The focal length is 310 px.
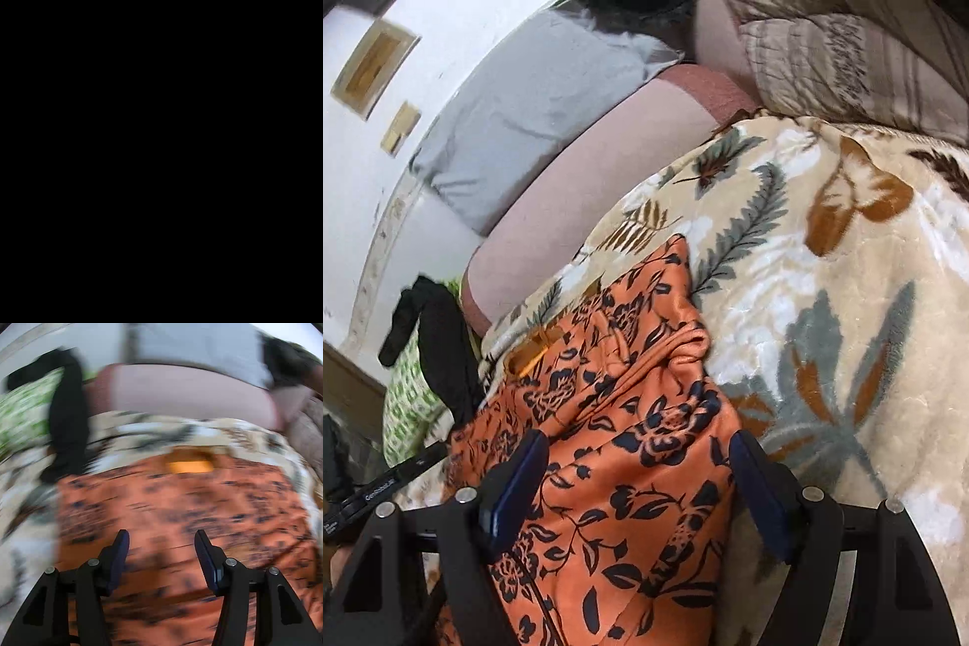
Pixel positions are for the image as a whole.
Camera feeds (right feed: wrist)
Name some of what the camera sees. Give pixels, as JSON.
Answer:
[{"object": "orange floral garment", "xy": [631, 471]}]

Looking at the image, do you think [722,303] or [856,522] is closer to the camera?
[856,522]

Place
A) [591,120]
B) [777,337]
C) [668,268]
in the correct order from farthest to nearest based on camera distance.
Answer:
[591,120] → [668,268] → [777,337]

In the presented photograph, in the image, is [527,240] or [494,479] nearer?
[494,479]

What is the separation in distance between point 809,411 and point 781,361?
0.129ft

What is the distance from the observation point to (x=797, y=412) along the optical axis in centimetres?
14.6

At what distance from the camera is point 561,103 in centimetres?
48.7

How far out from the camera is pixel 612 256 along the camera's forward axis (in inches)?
17.83

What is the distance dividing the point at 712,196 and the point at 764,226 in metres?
0.134

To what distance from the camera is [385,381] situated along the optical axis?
1003 millimetres

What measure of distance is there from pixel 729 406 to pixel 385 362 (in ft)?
2.928

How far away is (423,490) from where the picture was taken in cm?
49.9

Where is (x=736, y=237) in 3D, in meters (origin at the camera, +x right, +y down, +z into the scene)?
(0.091, -0.087, 0.289)

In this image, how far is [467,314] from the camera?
2.100 ft

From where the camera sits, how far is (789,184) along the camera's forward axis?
10.88 inches

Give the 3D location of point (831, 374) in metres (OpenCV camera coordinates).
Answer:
(0.102, 0.026, 0.142)

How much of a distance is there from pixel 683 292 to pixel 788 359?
0.372 feet

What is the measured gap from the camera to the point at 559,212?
515 mm
